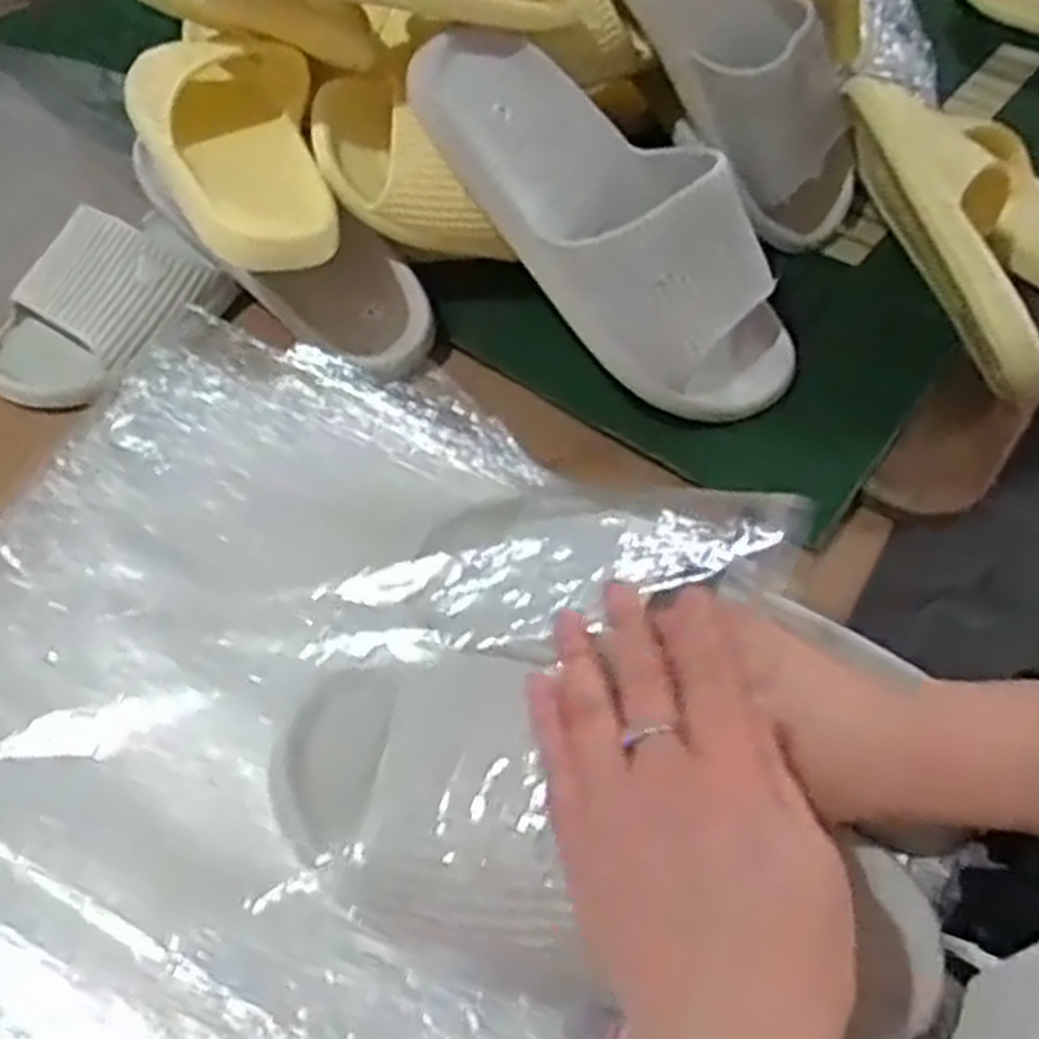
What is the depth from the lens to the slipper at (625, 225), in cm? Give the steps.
Opposite edges: (463, 29), (757, 413)
Physical span across the line of sight ≈ 28.1 cm
Span in pixels = √((757 - 463)² + (413 - 29)²) = 484 px
Focal length ≈ 1030 px
Distance = focal length · physical span / span in pixels = 1030 · 28.1 / 484 = 59.8 cm
